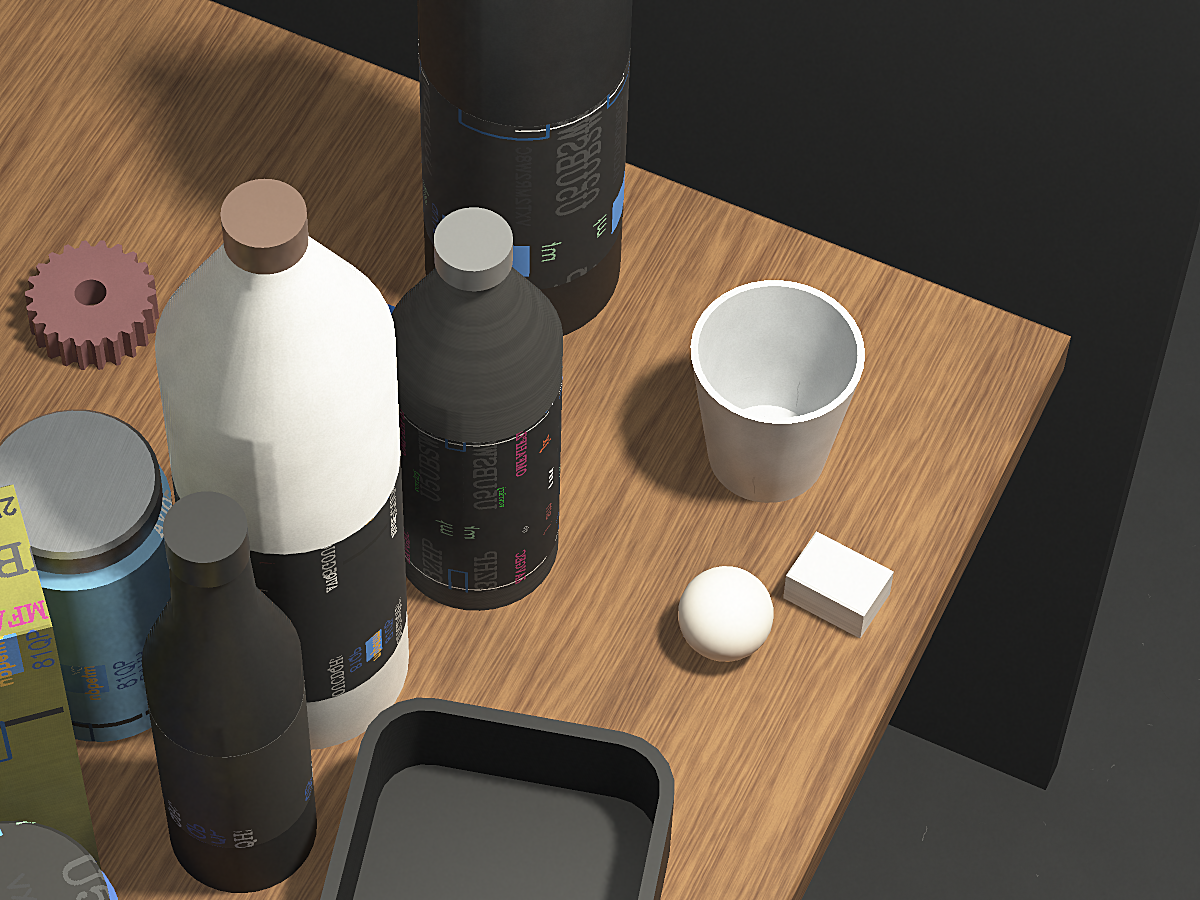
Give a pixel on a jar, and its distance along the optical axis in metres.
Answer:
[94,556], 1.414 metres

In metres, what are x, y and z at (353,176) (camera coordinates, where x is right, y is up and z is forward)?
(-0.112, 0.125, 1.696)

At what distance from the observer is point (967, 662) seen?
7.550ft

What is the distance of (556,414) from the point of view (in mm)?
1487

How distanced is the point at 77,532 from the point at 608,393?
11.90 inches

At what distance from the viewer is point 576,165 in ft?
5.082

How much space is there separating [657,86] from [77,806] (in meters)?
0.685

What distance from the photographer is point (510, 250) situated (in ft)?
4.614

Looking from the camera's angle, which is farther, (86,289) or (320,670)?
(86,289)

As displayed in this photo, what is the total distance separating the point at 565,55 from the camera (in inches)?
58.44

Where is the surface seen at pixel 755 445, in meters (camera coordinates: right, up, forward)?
(0.065, 0.002, 1.555)

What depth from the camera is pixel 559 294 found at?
162.2 cm

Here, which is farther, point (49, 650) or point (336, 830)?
point (336, 830)

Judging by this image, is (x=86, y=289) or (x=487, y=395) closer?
(x=487, y=395)

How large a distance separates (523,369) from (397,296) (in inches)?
8.97

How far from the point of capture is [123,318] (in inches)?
64.06

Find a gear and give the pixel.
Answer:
(100,322)

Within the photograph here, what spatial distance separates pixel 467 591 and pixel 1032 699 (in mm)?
815

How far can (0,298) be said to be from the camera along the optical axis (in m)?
1.654
